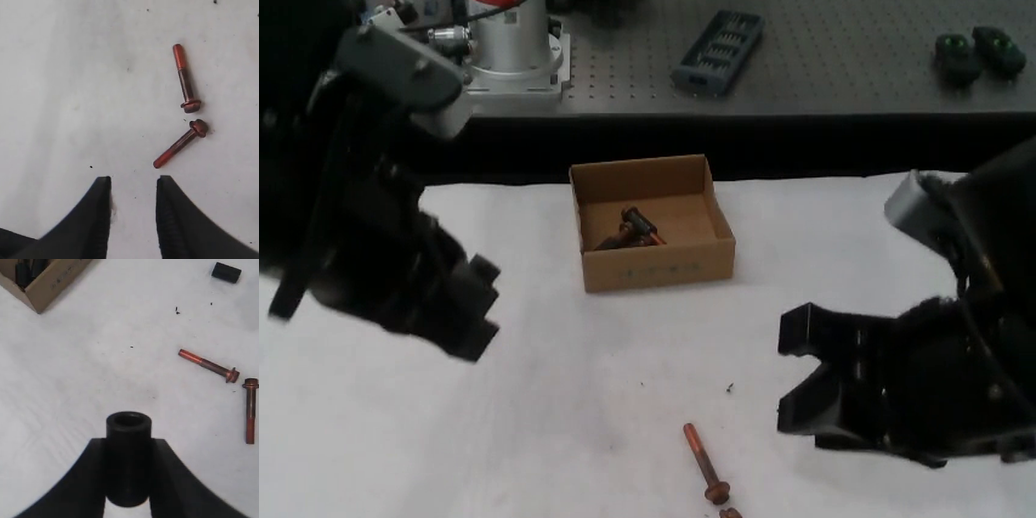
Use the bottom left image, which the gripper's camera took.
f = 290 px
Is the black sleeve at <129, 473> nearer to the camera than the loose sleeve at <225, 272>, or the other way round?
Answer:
I'd say the black sleeve.
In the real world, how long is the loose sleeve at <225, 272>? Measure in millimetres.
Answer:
34 millimetres.
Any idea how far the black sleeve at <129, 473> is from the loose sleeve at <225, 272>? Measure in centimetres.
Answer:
Around 34.0 centimetres, point to point.
